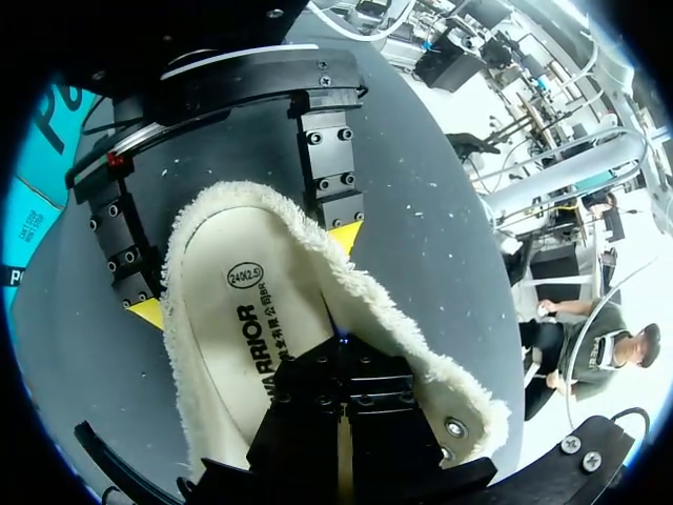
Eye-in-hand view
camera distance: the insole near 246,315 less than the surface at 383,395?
no
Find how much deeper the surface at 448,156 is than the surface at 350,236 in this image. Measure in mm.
about 102 mm
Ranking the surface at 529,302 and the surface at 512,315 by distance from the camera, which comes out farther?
the surface at 529,302
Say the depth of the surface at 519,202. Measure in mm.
about 722 mm
